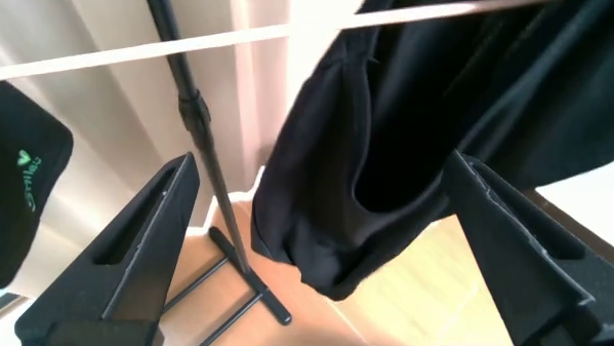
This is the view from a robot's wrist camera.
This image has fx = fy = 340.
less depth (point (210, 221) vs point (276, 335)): point (276, 335)
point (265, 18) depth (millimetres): 688
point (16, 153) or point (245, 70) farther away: point (245, 70)
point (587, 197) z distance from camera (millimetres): 1174
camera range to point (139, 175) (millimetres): 784
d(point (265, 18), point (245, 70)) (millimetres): 123
